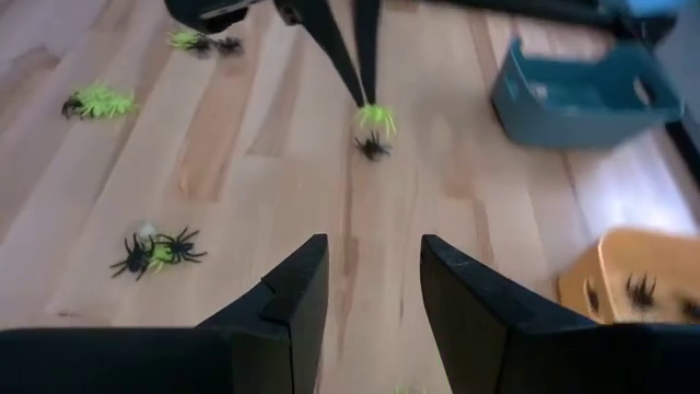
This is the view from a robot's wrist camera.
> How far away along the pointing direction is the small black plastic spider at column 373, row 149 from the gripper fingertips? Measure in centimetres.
21.8 centimetres
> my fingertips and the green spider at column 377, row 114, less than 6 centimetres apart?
No
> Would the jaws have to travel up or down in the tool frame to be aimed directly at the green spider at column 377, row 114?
Up
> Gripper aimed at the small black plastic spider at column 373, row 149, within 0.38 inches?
No
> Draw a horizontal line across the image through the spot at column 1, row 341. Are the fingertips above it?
Yes
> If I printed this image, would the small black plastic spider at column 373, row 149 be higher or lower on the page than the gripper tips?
Higher
